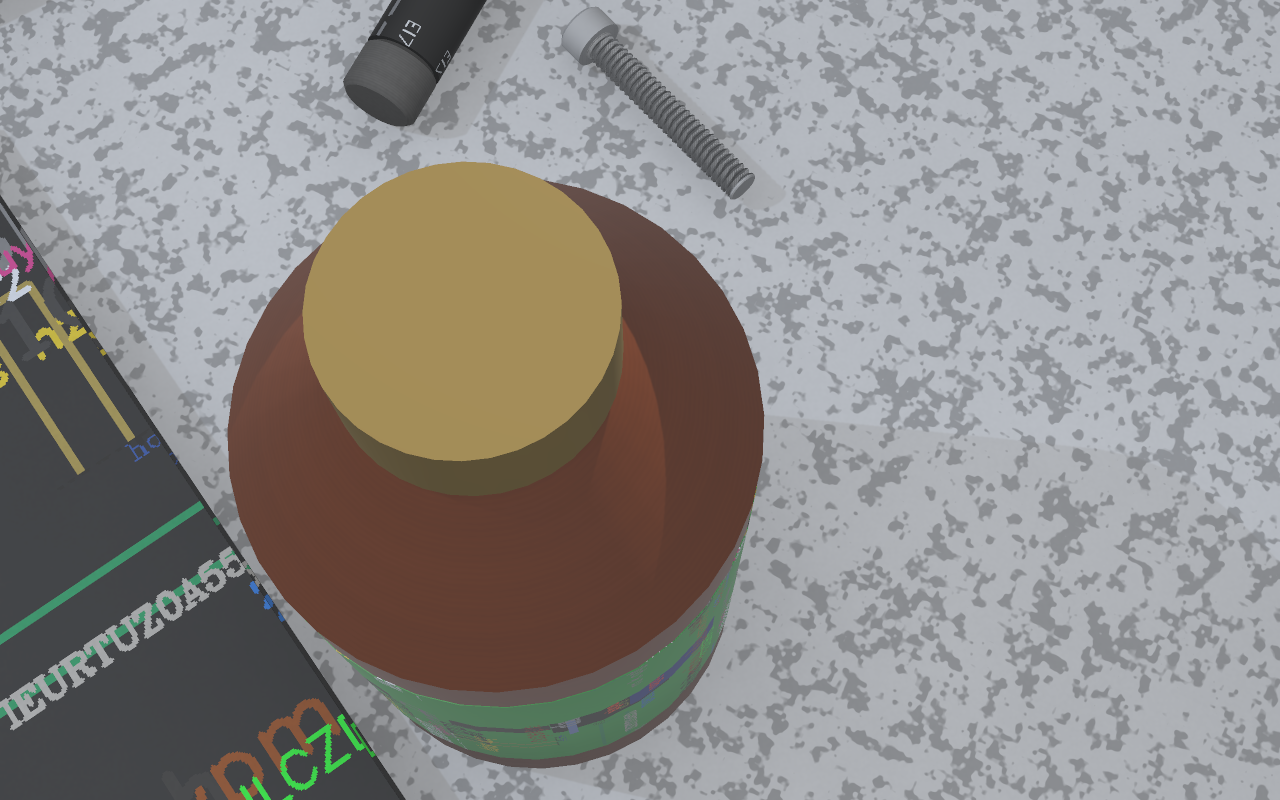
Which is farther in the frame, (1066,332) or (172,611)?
(1066,332)

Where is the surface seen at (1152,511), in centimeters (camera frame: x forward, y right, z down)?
(28.6, 8.4, 1.8)

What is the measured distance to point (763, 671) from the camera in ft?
0.913

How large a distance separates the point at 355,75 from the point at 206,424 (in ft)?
0.210

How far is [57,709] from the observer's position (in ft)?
0.870

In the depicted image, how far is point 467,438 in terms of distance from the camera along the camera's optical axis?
0.160 meters

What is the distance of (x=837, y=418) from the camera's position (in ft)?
0.954

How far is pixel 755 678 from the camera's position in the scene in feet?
0.912

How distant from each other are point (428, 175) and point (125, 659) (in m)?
0.131

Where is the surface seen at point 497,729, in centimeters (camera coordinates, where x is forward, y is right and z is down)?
(22.5, -1.8, 4.2)

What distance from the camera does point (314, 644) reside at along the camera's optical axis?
280 mm

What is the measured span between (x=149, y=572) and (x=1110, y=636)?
0.499 ft

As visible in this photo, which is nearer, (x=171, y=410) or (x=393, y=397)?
(x=393, y=397)

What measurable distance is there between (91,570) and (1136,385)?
0.172 metres

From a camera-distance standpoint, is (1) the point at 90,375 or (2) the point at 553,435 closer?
(2) the point at 553,435

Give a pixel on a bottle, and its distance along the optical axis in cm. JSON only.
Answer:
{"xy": [503, 459], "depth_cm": 16.1}

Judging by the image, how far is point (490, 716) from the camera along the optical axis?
21.2cm

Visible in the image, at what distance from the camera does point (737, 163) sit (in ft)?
0.979
